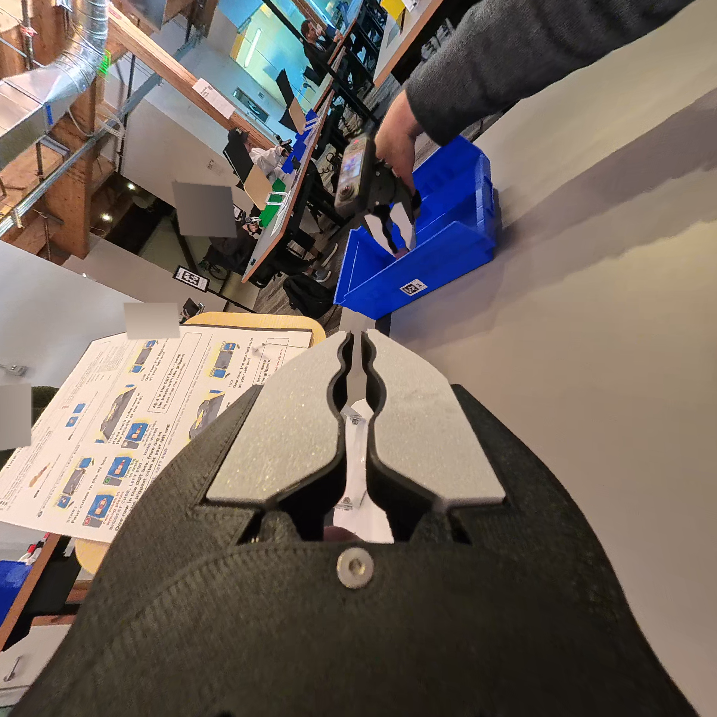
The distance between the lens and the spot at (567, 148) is 0.43 m.
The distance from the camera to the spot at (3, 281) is 3.37 m.
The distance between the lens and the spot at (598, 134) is 0.40 m.
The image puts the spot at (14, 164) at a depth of 3.77 m.
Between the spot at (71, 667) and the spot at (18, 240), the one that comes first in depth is the spot at (71, 667).
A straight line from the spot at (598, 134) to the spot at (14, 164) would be 6.11 m long.
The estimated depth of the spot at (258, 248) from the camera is 2.70 m.
